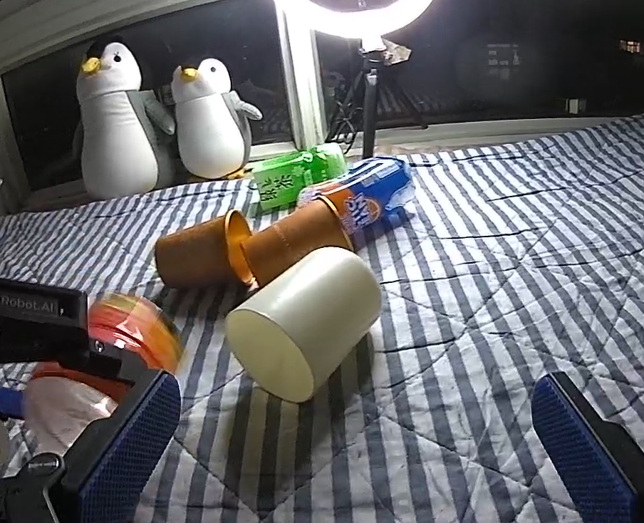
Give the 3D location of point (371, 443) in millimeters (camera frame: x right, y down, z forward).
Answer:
(29, 113, 255)

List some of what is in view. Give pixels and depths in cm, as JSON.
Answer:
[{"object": "blue bottle", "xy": [375, 195], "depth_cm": 46.9}, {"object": "green bottle", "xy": [294, 175], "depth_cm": 56.6}, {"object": "striped quilt", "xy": [600, 296], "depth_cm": 33.0}]

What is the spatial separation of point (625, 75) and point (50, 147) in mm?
1301

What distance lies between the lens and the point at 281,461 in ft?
0.83

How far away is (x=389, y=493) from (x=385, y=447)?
3.3 centimetres

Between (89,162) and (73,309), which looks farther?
(89,162)

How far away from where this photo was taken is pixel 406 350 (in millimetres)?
324

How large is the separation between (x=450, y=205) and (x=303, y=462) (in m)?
0.37

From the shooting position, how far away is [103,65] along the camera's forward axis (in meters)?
0.63

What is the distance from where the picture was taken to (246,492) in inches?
9.24

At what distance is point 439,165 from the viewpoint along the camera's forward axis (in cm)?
63.4

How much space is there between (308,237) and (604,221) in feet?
1.10

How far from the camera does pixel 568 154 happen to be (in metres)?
0.60

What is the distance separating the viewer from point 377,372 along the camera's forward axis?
0.31 metres

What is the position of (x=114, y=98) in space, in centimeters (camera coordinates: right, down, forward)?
(-36.2, -27.5, 66.1)

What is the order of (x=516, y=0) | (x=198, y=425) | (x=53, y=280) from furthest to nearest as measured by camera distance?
(x=516, y=0) → (x=53, y=280) → (x=198, y=425)

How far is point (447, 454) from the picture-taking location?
239 mm
